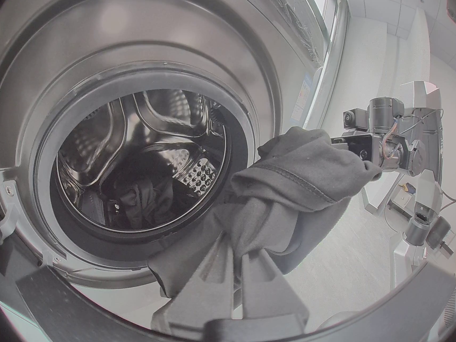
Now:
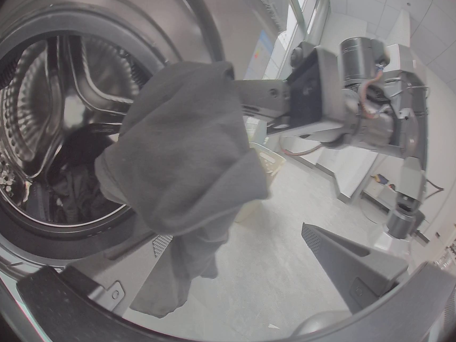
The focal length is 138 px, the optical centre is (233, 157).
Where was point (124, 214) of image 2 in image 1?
[186, 221]
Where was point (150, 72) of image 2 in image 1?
[238, 121]
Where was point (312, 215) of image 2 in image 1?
[340, 227]
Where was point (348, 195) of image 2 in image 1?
[375, 205]
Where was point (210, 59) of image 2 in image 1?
[273, 104]
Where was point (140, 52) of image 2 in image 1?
[235, 108]
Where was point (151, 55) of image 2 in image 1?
[241, 110]
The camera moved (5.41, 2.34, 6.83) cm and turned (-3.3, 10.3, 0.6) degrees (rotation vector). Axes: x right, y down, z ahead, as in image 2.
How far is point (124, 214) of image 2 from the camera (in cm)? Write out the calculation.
Match in image 1: (186, 221)
Lens distortion: too large to triangulate
Estimated depth ≈ 21.9 cm
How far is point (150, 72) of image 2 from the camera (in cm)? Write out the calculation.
Match in image 1: (238, 121)
Lens distortion: too large to triangulate
Estimated depth ≈ 10.6 cm
